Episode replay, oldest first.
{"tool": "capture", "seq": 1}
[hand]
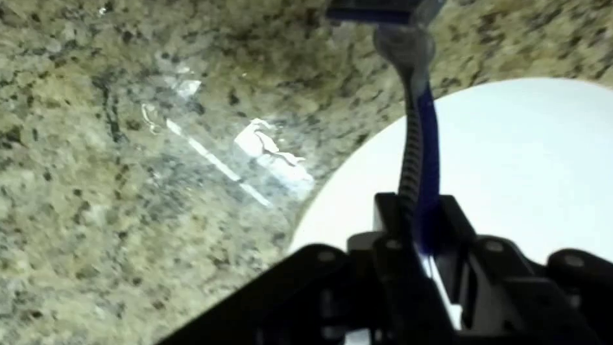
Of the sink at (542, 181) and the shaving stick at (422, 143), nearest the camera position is the shaving stick.
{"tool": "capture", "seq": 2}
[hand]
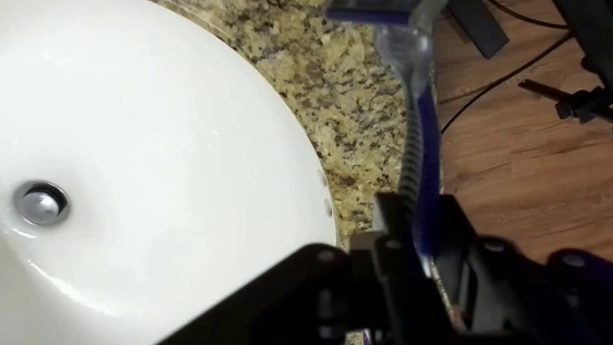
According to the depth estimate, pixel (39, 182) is 402 millimetres from the camera.
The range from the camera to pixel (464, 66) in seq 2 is 1331 millimetres.
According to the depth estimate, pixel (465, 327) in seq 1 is 128 millimetres from the camera.
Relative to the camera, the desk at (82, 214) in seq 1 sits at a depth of 262 millimetres.
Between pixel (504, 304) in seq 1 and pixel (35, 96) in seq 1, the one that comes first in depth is pixel (504, 304) in seq 1.
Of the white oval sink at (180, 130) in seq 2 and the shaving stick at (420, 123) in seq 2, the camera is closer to the shaving stick.
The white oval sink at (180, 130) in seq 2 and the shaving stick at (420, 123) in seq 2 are 252 millimetres apart.
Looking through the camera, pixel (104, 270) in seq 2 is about 446 millimetres away.
